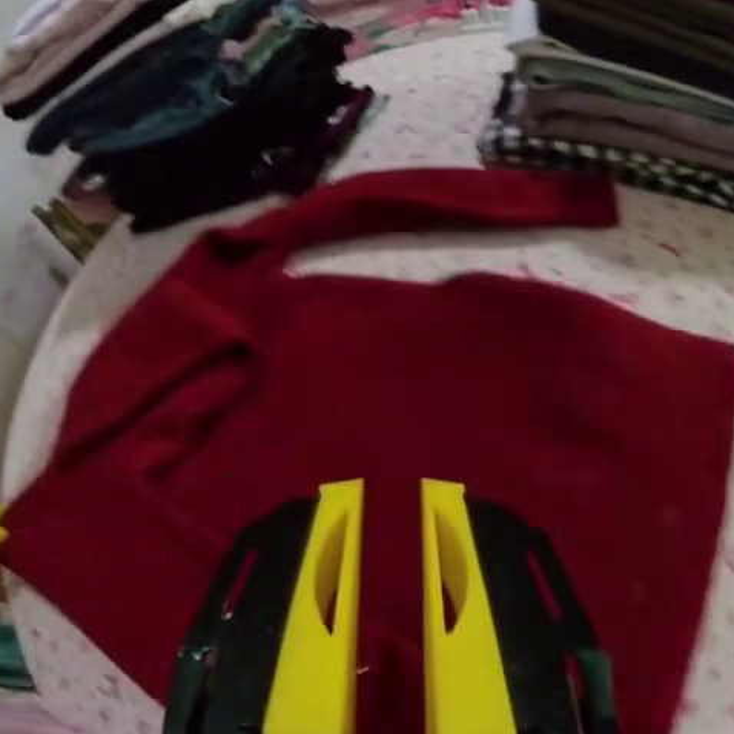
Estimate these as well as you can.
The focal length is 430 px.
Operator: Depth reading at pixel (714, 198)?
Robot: 13.0 in.
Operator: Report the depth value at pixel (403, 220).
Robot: 16.4 in.
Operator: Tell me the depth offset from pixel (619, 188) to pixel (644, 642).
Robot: -8.4 in.
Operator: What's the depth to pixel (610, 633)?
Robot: 6.9 in.
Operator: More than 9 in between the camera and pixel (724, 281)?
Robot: Yes.
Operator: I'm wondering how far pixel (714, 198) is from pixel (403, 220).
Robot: 12.1 in.
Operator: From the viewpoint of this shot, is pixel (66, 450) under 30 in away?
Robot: Yes.
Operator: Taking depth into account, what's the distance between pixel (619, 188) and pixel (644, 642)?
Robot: 15.9 in.
